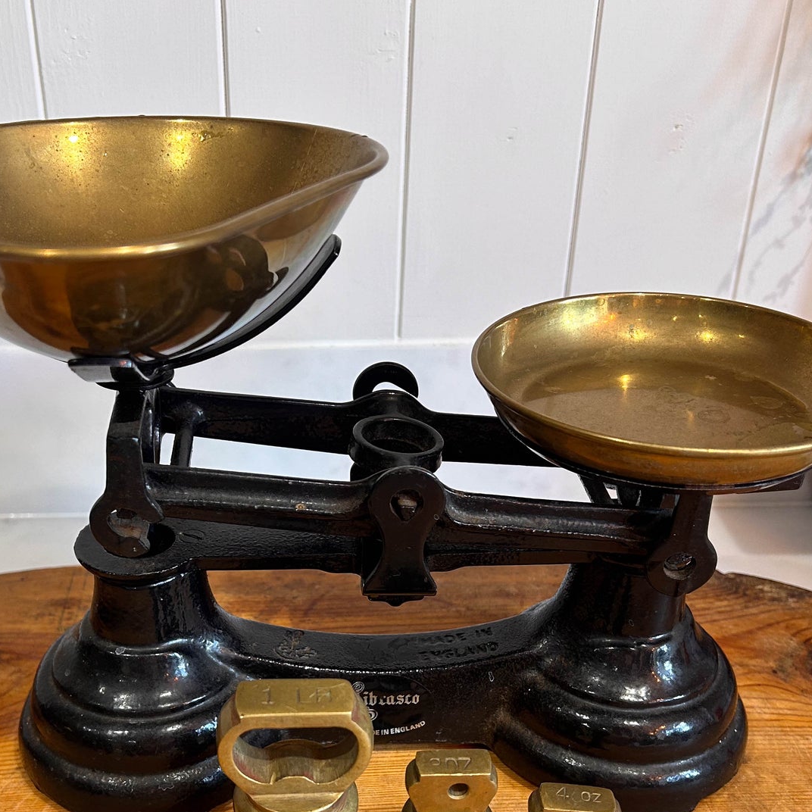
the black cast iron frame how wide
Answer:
217 mm
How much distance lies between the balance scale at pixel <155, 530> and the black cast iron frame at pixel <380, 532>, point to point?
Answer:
83 mm
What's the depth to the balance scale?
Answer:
500 mm
